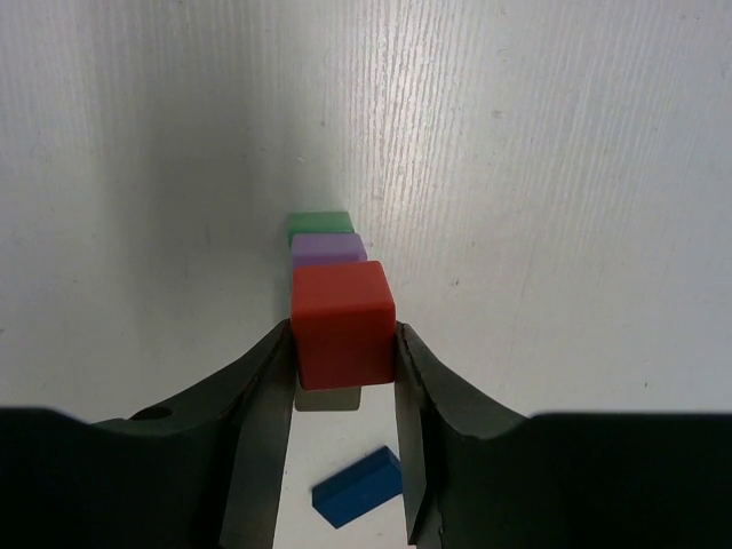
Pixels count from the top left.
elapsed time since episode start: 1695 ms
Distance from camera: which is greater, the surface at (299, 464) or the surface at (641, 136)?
The surface at (299, 464).

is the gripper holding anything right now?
Yes, it's holding a red block between its jaws.

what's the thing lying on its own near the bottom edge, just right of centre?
a blue rectangular block

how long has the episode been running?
1695 ms

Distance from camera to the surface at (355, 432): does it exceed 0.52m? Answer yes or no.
No.

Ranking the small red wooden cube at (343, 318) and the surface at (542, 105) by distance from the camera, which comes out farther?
The surface at (542, 105).

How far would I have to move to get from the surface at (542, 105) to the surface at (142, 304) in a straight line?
0.228m.

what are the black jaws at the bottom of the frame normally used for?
They're used to grip and pick up objects.

